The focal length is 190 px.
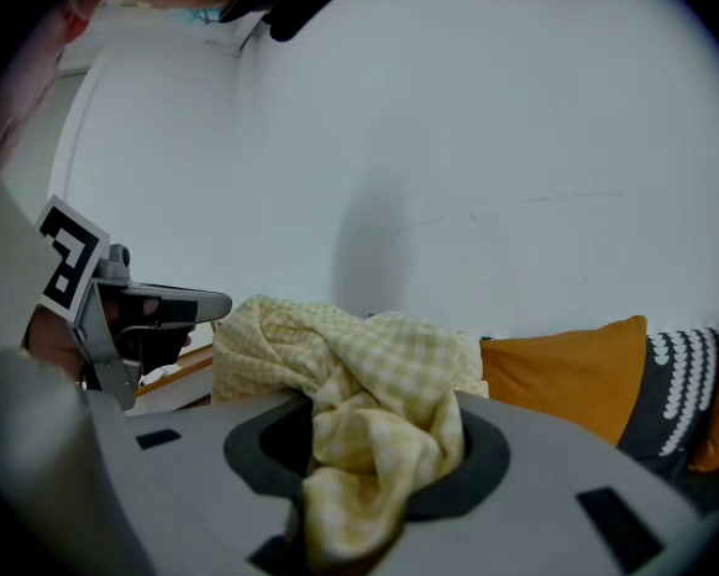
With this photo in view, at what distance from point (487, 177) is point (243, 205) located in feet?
3.233

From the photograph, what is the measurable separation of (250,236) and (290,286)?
0.348 metres

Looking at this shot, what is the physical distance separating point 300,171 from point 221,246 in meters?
0.756

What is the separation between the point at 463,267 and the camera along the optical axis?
0.381 m

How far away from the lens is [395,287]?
50.4cm

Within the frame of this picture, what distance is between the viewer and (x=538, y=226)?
0.267 m

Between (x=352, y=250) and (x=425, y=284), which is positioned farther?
(x=352, y=250)

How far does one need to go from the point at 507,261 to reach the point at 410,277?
23.1 centimetres

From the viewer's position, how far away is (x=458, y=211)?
35.8 cm

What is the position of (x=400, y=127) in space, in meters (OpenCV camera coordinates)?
(0.093, -0.378, 0.351)

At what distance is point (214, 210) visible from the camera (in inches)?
36.21

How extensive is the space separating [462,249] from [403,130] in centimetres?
31.3

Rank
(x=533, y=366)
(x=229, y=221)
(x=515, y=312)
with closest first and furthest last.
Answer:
(x=533, y=366)
(x=515, y=312)
(x=229, y=221)

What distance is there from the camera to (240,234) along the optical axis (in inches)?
34.83

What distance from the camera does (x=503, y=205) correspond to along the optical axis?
0.299 meters

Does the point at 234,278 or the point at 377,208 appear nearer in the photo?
the point at 377,208

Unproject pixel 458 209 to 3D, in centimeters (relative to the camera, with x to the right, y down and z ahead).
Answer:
(21.6, -17.2, 35.7)

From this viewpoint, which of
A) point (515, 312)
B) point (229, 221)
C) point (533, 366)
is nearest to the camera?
point (533, 366)

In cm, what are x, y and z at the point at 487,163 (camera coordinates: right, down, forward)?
(25.8, -25.5, 28.8)

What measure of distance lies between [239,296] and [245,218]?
44.9 centimetres

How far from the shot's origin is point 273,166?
609 mm

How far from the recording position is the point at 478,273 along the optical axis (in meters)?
0.363
